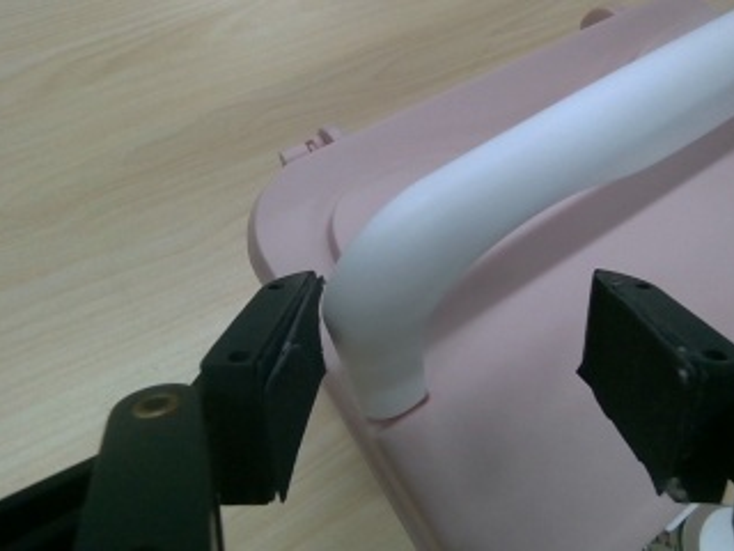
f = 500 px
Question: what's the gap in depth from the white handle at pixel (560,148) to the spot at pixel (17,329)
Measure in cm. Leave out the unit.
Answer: 19.3

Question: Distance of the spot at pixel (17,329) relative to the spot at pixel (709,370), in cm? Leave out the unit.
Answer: 30.8

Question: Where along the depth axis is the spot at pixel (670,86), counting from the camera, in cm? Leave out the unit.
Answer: 8.1

